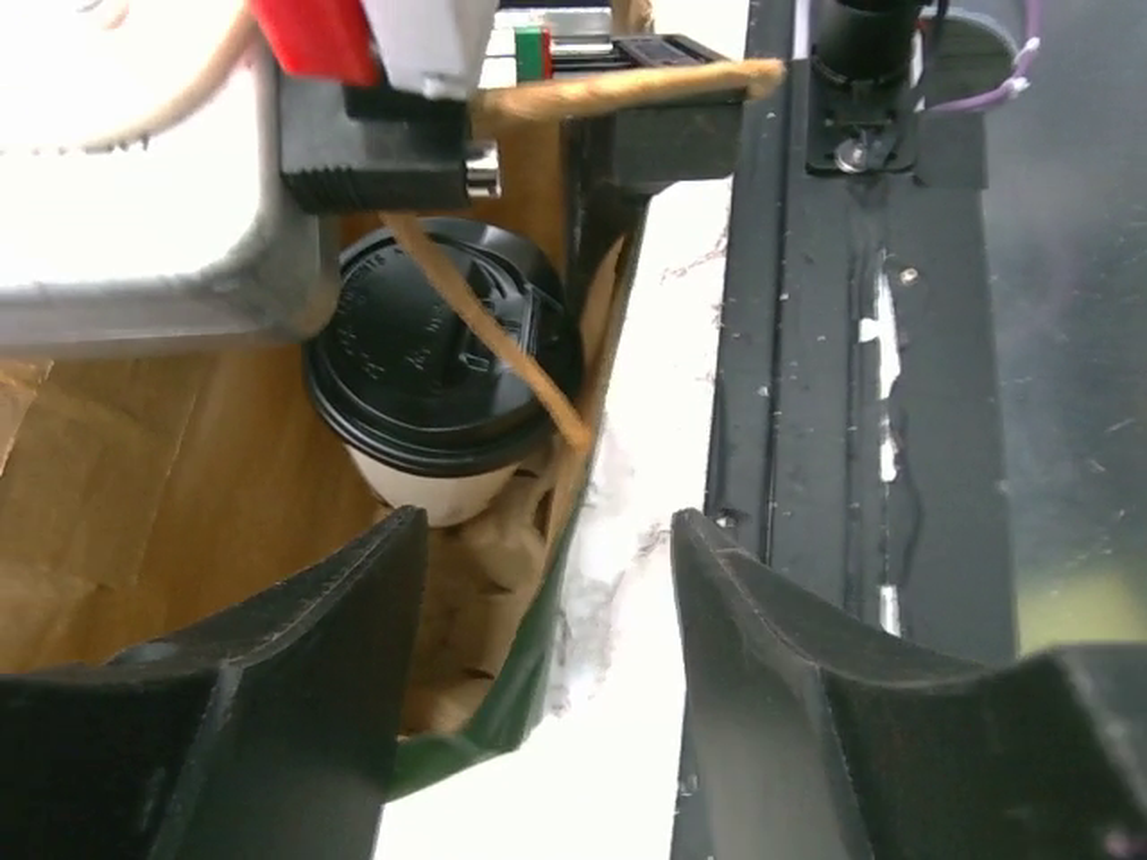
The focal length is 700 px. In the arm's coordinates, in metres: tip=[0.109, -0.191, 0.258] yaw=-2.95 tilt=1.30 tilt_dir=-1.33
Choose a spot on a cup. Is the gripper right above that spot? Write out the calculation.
Cup: at (436, 421)
Going straight down, the gripper lands at: (548, 526)
Gap right in the image ≈ -0.038 m
Gap up in the image ≈ 0.040 m
Image right, in the arm's axes = (cos(yaw), sin(yaw)) = (cos(-2.95), sin(-2.95)) = (-0.982, -0.190)
Image up, in the arm's axes = (-sin(yaw), cos(yaw)) = (0.190, -0.982)
Move = gap right × image right + gap up × image up = -0.038 × (-0.982, -0.190) + 0.040 × (0.190, -0.982) = (0.045, -0.032) m
Goal = tip + move = (0.109, -0.191) + (0.045, -0.032) = (0.154, -0.223) m
Distance to move = √(0.045² + (-0.032)²) = 0.055 m
Lined up (within 0.02 m)? 0.055 ≥ 0.02, so no
